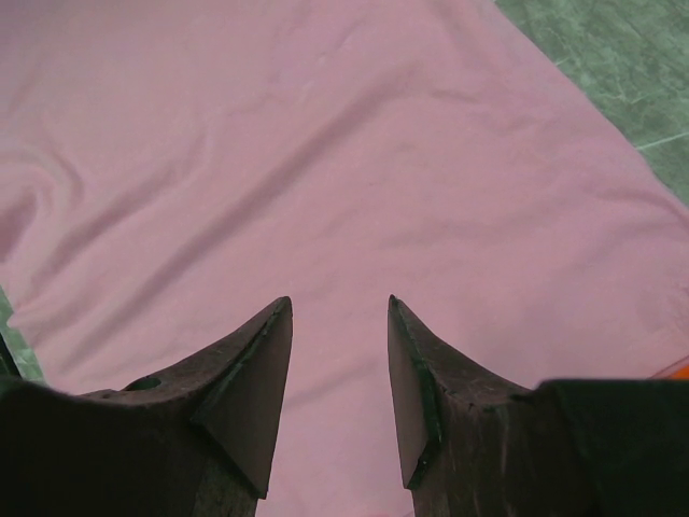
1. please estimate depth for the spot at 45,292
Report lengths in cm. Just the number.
35.4
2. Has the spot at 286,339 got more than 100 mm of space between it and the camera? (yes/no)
Yes
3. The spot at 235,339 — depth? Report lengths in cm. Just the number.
10.4
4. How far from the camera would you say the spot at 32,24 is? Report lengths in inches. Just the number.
14.3
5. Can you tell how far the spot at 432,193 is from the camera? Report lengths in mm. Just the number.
302
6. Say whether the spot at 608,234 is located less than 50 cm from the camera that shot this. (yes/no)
Yes
